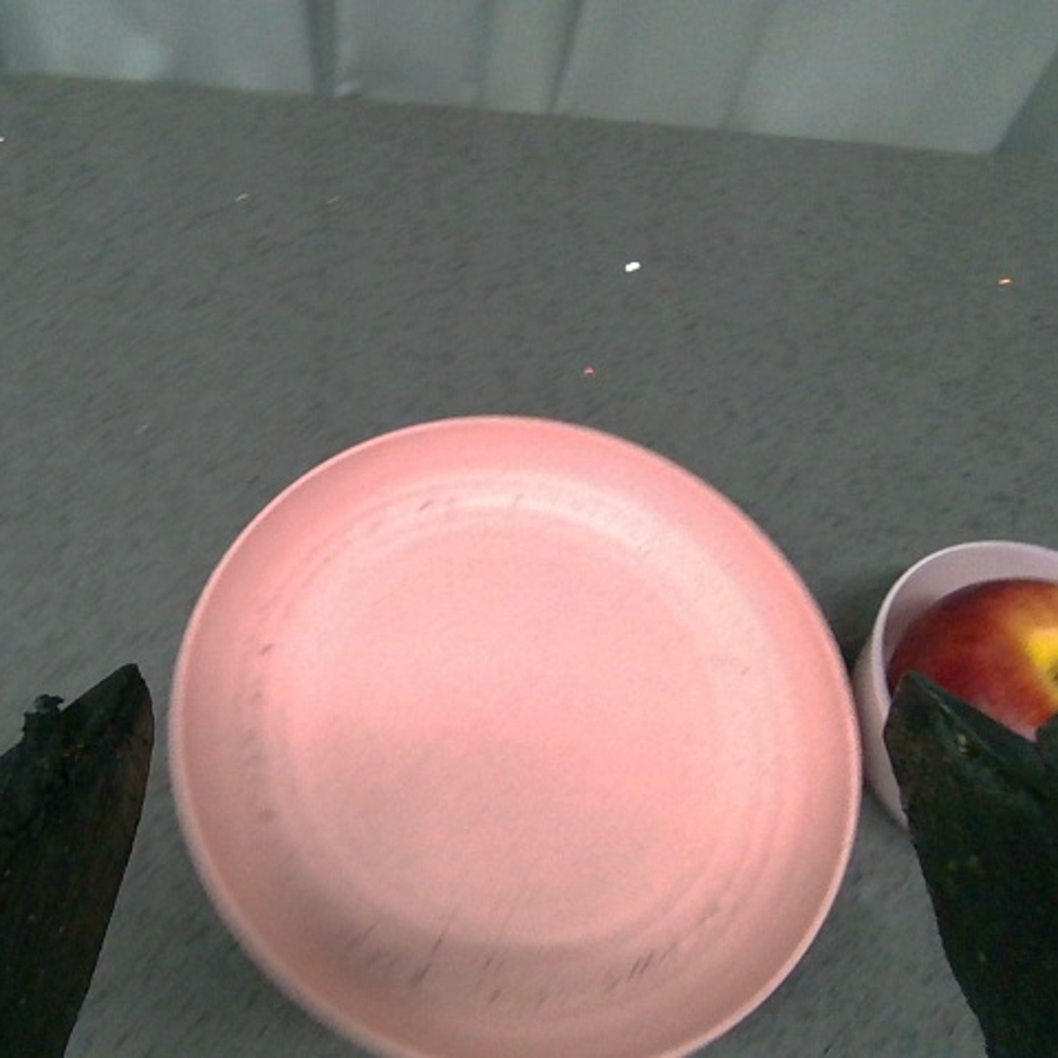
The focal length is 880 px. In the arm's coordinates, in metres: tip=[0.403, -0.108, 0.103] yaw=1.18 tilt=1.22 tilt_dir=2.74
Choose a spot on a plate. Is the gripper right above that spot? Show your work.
Plate: pixel (516, 772)
Where the gripper would land: (429, 1036)
Error right in the image ≈ 0.029 m
Error up in the image ≈ 0.080 m
Image right, in the arm's axes = (cos(yaw), sin(yaw)) = (cos(1.18), sin(1.18)) = (0.381, 0.925)
Image up, in the arm's axes = (-sin(yaw), cos(yaw)) = (-0.925, 0.381)
Move = error right × image right + error up × image up = 0.029 × (0.381, 0.925) + 0.080 × (-0.925, 0.381) = (-0.063, 0.057) m
New position = tip + move = (0.403, -0.108) + (-0.063, 0.057) = (0.340, -0.051) m
Length of the move = √((-0.063)² + 0.057²) = 0.085 m
Lined up (within 0.02 m)? 0.085 ≥ 0.02, so no
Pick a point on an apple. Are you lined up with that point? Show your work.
Apple: pixel (1021, 649)
Where the gripper would land: (429, 1036)
Error right in the image ≈ 0.177 m
Error up in the image ≈ 0.096 m
Image right, in the arm's axes = (cos(yaw), sin(yaw)) = (cos(1.18), sin(1.18)) = (0.381, 0.925)
Image up, in the arm's axes = (-sin(yaw), cos(yaw)) = (-0.925, 0.381)
Move = error right × image right + error up × image up = 0.177 × (0.381, 0.925) + 0.096 × (-0.925, 0.381) = (-0.021, 0.200) m
New position = tip + move = (0.403, -0.108) + (-0.021, 0.200) = (0.382, 0.092) m
Length of the move = √((-0.021)² + 0.200²) = 0.201 m
Lined up (within 0.02 m)? 0.201 ≥ 0.02, so no
